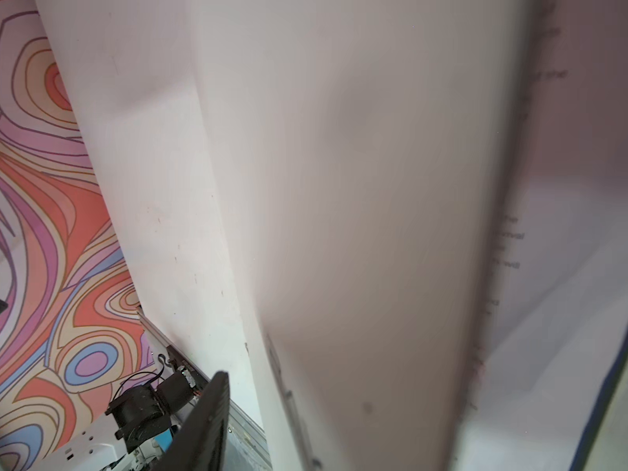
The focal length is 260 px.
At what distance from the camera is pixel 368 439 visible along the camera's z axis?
0.066 m

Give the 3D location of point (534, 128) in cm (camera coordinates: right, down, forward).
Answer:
(8.4, -3.9, 11.5)

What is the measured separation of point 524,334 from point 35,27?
0.869 m

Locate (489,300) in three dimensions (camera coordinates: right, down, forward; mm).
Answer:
(87, 31, 147)

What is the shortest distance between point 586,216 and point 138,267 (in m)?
0.669

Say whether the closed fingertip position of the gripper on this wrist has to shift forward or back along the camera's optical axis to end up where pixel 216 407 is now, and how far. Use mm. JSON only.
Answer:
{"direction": "back", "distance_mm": 21}

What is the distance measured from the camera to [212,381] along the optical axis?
0.084m

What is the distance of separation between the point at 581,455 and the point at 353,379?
127mm

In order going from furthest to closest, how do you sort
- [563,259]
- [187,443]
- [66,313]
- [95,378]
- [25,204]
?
[95,378] → [66,313] → [25,204] → [563,259] → [187,443]

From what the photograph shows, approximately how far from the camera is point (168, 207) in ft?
1.121

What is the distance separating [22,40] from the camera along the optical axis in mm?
454

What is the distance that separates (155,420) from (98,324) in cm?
35.2

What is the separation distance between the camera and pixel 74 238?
566 mm

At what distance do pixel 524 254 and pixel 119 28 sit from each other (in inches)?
16.34

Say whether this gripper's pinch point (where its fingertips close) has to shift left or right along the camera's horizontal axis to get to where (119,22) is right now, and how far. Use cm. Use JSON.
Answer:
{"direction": "left", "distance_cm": 20.5}

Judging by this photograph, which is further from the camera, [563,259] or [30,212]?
[30,212]

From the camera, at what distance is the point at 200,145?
246 mm

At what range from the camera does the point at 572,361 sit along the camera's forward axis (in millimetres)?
136

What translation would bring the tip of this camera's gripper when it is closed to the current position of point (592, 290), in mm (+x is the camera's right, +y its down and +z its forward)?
(124, -29, 29)

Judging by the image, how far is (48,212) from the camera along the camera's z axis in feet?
1.712

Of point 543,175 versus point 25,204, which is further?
point 25,204

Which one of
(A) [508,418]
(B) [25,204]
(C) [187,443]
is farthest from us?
(B) [25,204]

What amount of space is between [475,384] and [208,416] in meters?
0.159

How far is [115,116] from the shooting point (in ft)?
1.178

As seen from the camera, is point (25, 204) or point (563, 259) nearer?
point (563, 259)

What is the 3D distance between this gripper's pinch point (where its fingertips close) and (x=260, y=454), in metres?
0.451

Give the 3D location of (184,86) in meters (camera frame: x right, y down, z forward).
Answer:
(-0.122, -0.131, 0.233)
